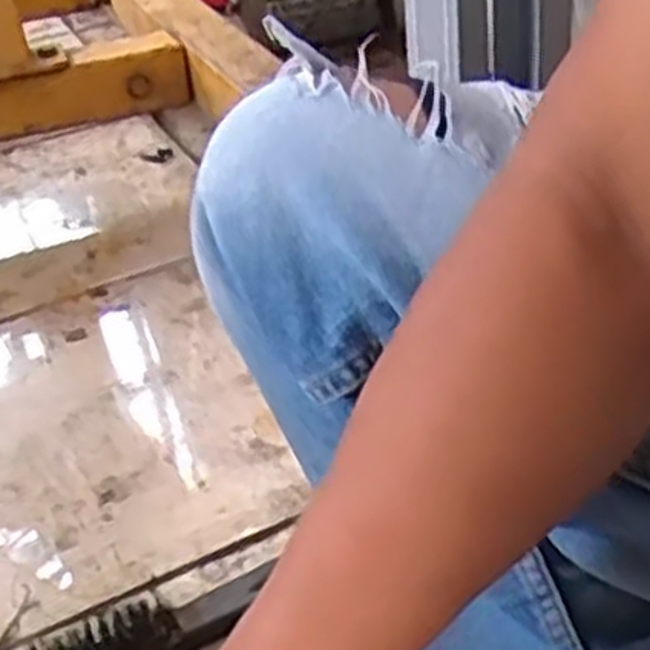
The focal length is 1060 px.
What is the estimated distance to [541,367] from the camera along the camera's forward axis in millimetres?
325

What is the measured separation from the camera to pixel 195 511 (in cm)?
84.9

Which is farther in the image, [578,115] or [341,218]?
[341,218]

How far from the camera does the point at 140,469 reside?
897 mm

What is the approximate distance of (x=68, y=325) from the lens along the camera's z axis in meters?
1.076

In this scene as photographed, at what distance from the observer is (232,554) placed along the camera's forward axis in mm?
812

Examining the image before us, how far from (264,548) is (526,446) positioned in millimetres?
513

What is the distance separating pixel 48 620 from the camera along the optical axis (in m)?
0.775

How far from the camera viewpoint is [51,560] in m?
0.815

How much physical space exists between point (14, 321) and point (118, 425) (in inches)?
8.63

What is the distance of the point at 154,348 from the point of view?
40.43 inches

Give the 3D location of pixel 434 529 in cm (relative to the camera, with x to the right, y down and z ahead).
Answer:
(3.4, 6.3, 32.8)

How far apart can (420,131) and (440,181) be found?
24 millimetres

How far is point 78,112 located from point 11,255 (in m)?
0.238

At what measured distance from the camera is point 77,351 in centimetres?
104.0

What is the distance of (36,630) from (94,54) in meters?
0.686

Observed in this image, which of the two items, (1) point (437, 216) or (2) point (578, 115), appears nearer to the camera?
(2) point (578, 115)

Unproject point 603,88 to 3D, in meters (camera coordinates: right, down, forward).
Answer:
(0.086, -0.073, 0.320)

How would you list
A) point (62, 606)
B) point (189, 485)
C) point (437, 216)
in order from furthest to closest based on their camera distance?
1. point (189, 485)
2. point (62, 606)
3. point (437, 216)

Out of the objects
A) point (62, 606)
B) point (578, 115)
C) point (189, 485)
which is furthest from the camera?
point (189, 485)

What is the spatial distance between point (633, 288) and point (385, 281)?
0.116 m

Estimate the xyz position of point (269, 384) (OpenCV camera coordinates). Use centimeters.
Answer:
(-2.6, 2.8, 50.3)

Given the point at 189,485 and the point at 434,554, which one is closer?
the point at 434,554
